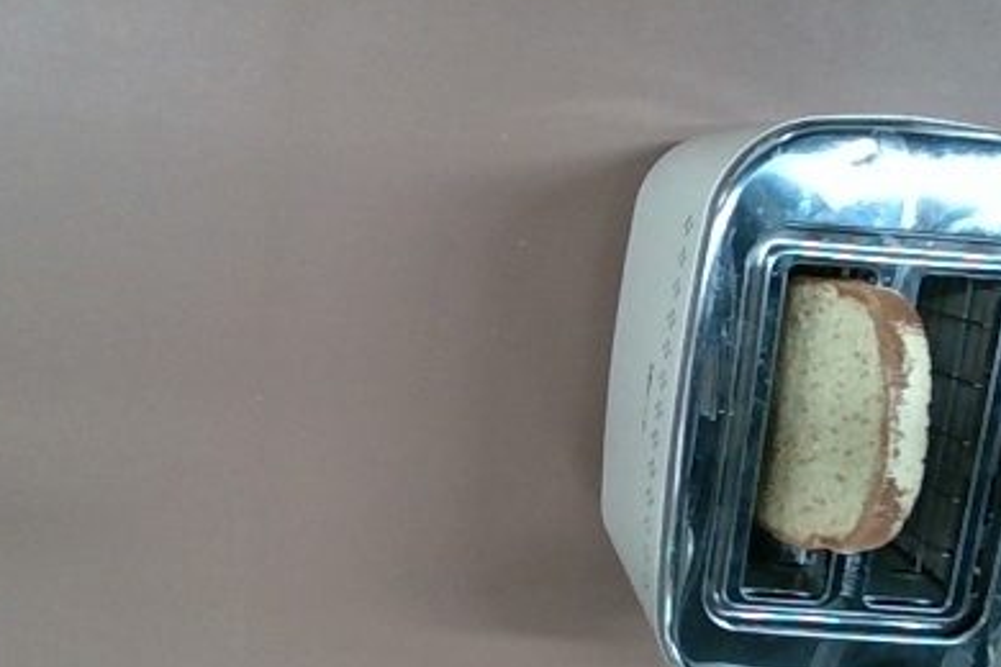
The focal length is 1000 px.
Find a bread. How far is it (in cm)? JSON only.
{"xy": [843, 470], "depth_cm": 36.9}
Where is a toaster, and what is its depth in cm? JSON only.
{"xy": [956, 214], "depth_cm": 37.7}
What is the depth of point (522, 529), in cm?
59.1
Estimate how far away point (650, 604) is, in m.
0.43
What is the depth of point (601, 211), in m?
0.55
